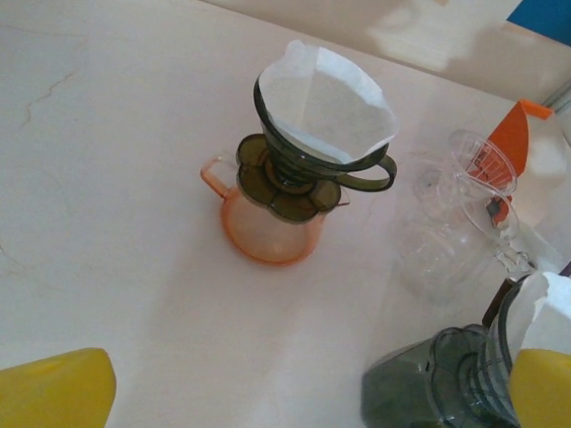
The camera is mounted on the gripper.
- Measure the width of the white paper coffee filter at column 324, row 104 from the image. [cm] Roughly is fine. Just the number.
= 10
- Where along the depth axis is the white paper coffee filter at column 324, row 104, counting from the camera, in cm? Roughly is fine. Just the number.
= 30
